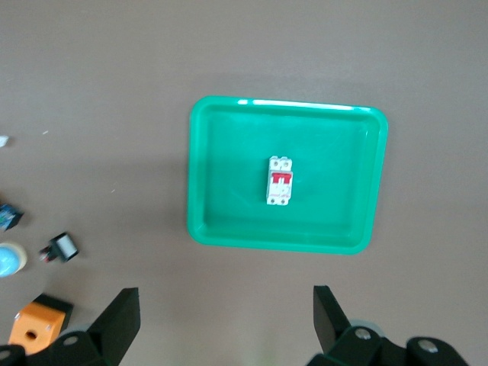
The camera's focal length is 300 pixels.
In the real world, how wide is the green tray? [millimetres] Tell me briefly.

Something like 332mm.

What's the distance to the green tray from the camera position? [millimetres] Tell me briefly.

Close to 526mm.

